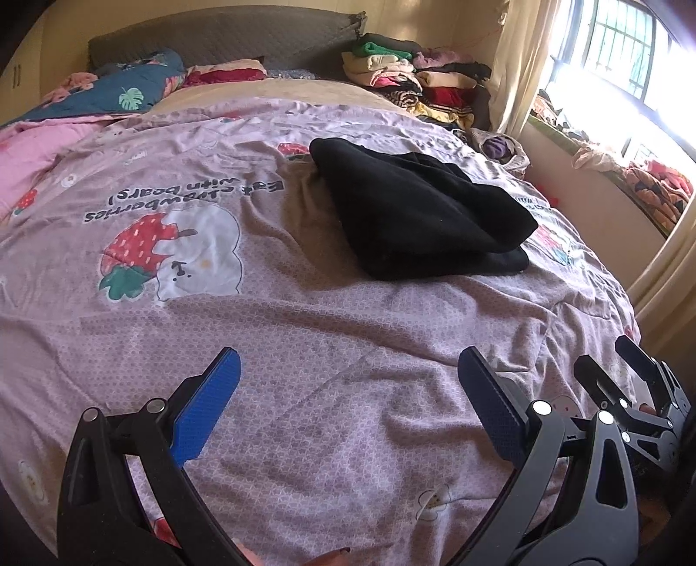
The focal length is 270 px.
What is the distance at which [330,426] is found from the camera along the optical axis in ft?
0.443

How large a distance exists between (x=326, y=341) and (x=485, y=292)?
153 millimetres

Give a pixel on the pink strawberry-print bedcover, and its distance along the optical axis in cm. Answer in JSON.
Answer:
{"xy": [305, 340], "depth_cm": 16.6}

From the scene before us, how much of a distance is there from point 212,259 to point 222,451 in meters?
0.156

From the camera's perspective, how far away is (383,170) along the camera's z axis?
25.5 centimetres

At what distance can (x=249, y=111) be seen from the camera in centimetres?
51.7

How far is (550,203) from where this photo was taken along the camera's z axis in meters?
1.331

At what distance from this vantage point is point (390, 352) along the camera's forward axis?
0.174 m

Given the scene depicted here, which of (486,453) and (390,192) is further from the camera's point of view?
(390,192)

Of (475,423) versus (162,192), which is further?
(162,192)

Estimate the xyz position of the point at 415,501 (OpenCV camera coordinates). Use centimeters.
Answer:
(3.8, 12.4, 10.7)

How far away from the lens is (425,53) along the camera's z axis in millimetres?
1312

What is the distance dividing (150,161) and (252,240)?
0.277 m

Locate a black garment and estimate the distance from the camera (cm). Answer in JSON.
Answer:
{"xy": [418, 209], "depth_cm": 21.0}

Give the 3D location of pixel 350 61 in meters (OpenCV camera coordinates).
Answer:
(0.020, -1.496, 1.418)

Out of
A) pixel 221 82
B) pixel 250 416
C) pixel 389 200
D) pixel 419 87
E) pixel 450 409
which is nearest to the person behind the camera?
pixel 250 416

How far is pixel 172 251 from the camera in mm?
206

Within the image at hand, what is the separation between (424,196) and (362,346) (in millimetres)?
142

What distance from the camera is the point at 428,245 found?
0.204 meters
